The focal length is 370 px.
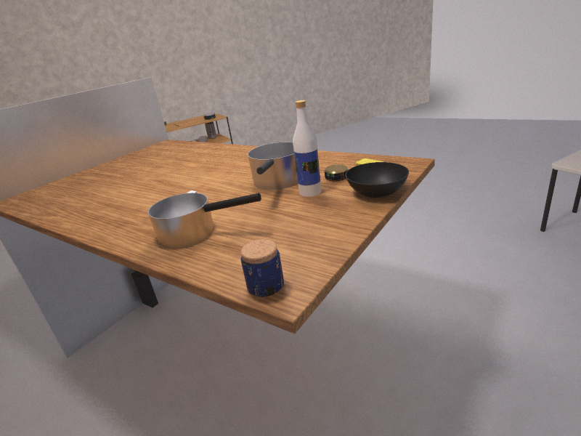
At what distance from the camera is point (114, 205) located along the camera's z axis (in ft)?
4.568

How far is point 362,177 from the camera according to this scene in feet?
4.104

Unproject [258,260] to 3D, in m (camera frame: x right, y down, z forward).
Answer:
(-0.065, 0.086, 0.755)

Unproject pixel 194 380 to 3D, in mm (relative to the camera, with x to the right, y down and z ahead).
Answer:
(-445, 751, 1728)

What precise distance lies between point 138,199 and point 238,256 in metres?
0.659

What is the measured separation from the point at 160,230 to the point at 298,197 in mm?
452

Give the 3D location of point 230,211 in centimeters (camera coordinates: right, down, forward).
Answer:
(-19.5, -2.2, 121.4)

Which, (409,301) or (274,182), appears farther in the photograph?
(409,301)

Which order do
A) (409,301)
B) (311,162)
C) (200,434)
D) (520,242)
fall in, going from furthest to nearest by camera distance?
(520,242) → (409,301) → (200,434) → (311,162)

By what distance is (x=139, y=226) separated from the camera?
3.933ft

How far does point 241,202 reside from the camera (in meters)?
1.001

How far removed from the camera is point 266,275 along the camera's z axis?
0.771 meters

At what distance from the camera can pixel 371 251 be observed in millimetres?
2491

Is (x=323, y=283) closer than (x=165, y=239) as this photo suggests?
Yes

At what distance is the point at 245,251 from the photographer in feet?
2.563

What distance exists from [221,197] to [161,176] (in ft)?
1.456

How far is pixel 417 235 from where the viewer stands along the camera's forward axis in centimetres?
258.6

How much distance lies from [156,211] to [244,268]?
0.457 metres

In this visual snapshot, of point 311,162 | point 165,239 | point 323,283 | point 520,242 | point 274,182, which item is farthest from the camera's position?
point 520,242

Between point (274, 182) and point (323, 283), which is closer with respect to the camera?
point (323, 283)

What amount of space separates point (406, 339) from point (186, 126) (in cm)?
198.1

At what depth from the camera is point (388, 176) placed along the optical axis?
4.051 feet

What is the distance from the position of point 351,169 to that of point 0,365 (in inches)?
83.23
